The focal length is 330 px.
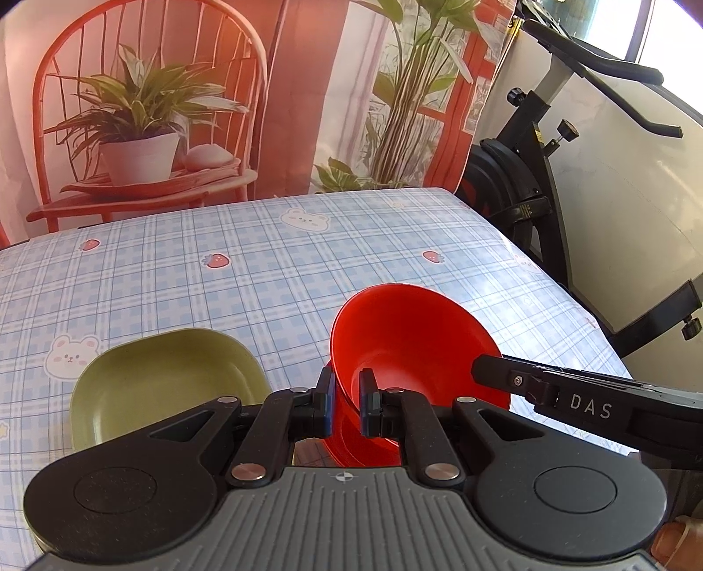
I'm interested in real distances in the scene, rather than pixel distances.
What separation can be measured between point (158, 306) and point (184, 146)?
0.998 feet

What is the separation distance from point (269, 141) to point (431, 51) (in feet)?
1.105

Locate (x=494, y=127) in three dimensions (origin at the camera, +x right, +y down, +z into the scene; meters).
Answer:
(0.417, -0.461, 0.738)

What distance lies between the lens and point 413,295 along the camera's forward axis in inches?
7.67

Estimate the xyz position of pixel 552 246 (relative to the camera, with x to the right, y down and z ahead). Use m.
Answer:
(0.477, -0.111, 0.622)

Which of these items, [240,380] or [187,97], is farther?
[187,97]

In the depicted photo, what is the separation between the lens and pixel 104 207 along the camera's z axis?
42.0 centimetres

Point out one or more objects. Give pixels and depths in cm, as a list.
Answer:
- green square plate (167, 382): 19.6 cm

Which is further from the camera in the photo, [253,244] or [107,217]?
[107,217]

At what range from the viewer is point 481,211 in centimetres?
77.9

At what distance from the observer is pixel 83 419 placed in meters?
0.144

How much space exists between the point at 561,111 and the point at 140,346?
43.44 inches

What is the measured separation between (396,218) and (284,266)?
0.187 metres

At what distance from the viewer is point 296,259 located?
33.2 cm

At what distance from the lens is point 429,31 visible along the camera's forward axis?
41.4 cm

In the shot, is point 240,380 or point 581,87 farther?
point 581,87

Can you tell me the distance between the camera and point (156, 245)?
30.8cm

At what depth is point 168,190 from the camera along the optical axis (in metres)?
0.459
